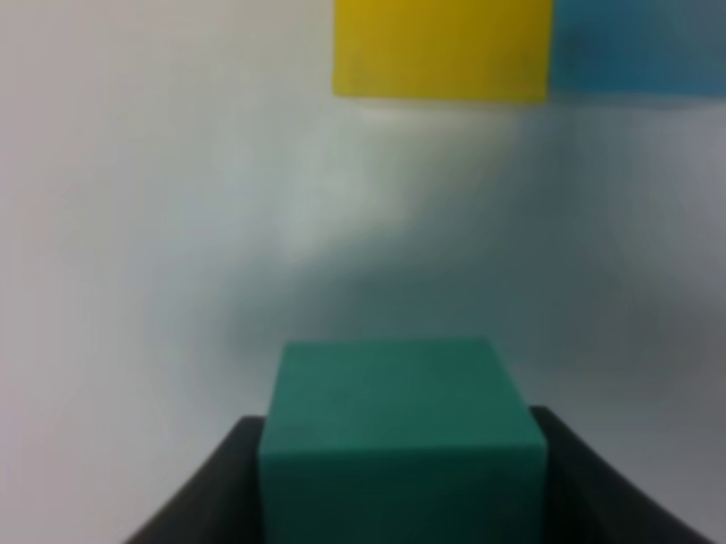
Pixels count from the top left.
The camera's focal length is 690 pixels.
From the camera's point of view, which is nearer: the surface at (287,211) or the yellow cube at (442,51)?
The yellow cube at (442,51).
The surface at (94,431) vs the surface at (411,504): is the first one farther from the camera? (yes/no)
Yes.
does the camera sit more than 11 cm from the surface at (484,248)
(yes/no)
Yes.
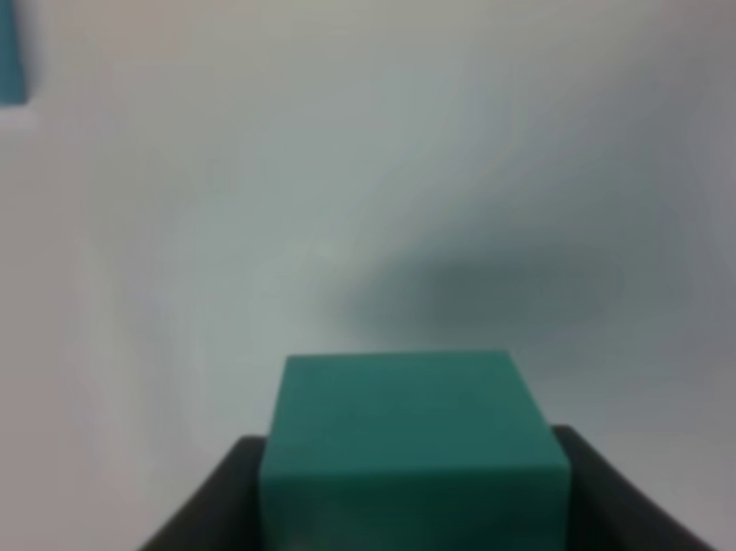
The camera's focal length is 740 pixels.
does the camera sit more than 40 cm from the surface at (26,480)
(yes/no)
No.
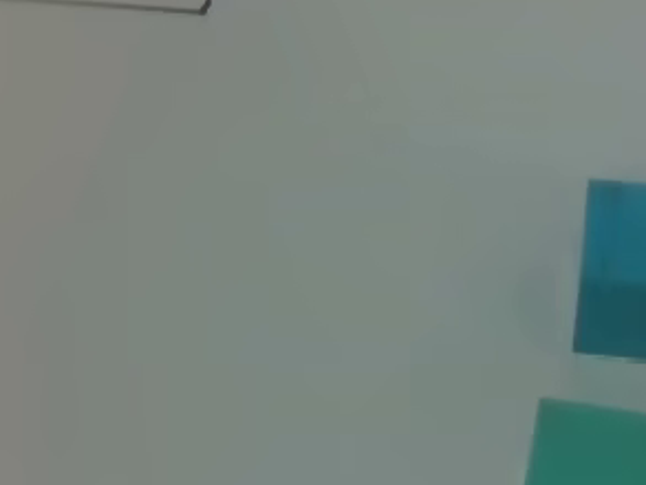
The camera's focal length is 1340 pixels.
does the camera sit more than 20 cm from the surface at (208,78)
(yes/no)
Yes.
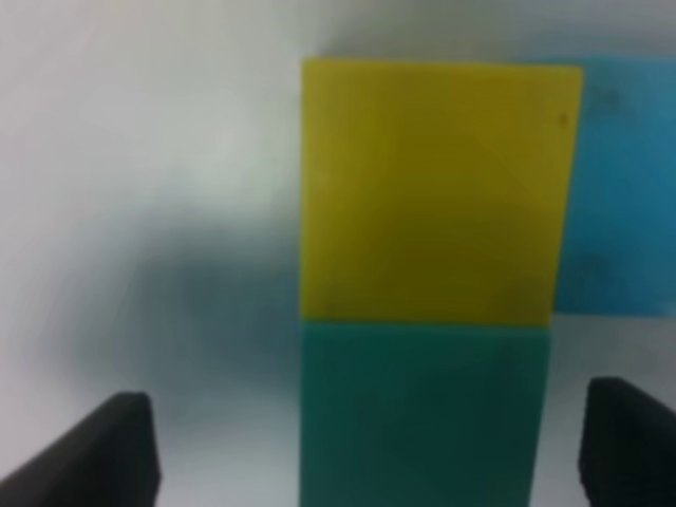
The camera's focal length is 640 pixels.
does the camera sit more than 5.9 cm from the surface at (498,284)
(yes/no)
Yes.
